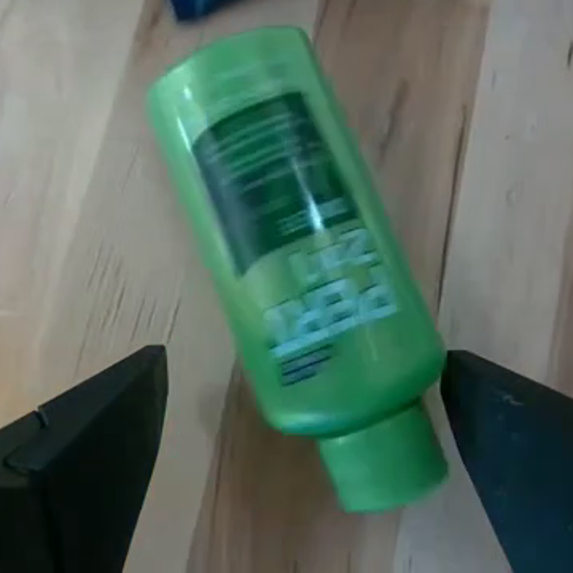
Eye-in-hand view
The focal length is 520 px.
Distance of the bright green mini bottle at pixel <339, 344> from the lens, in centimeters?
9.5 cm
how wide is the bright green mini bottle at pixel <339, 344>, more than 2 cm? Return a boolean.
True
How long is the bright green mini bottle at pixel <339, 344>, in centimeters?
9.8 cm
